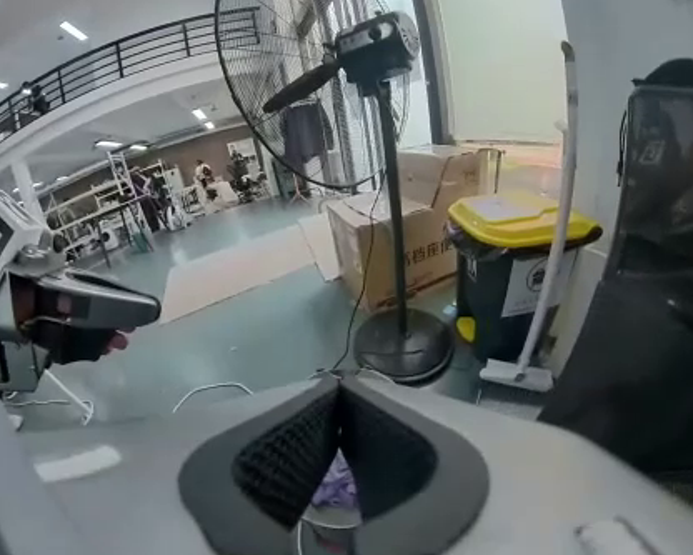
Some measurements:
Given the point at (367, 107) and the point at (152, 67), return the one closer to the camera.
The point at (367, 107).
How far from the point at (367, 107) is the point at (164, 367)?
Around 2.48m.
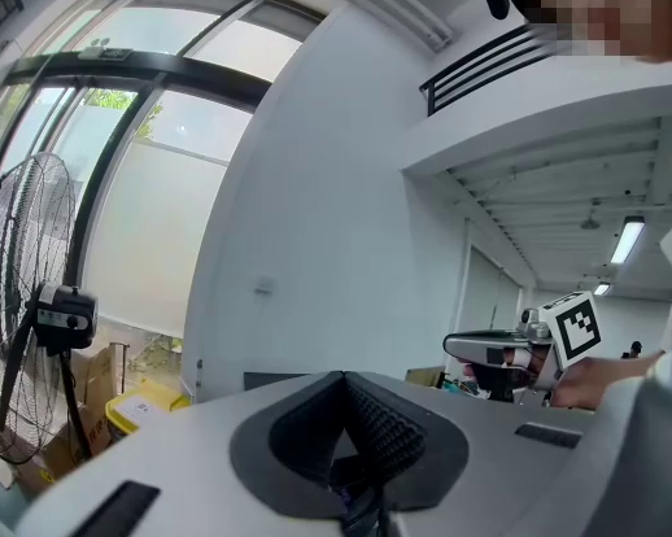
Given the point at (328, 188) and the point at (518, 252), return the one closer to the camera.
The point at (328, 188).
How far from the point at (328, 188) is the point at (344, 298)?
Around 0.70m.
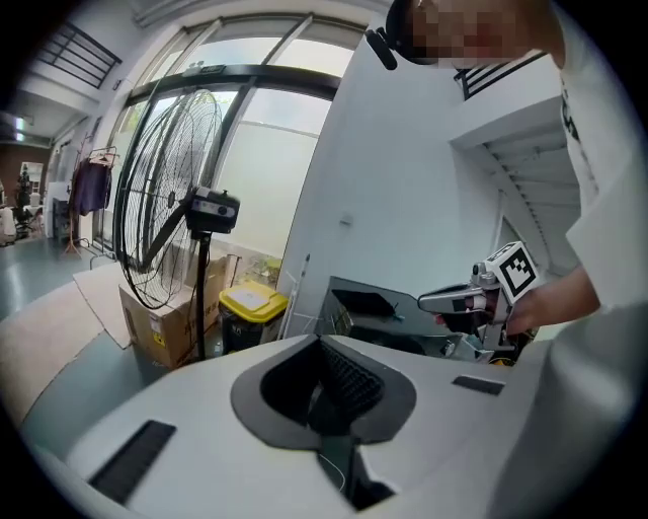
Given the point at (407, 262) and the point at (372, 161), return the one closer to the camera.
The point at (372, 161).
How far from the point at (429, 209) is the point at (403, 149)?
Around 0.55m.
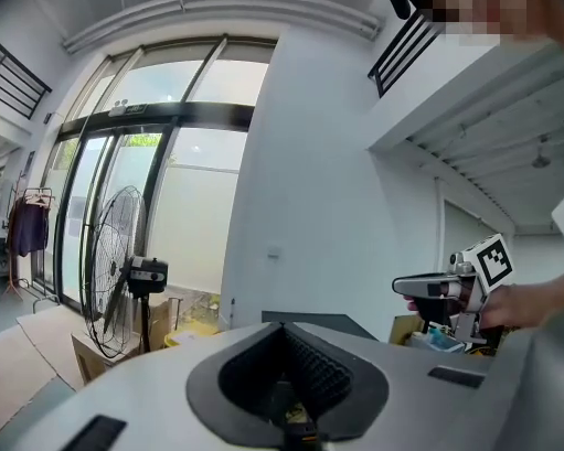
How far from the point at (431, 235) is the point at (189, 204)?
Around 2.65m.
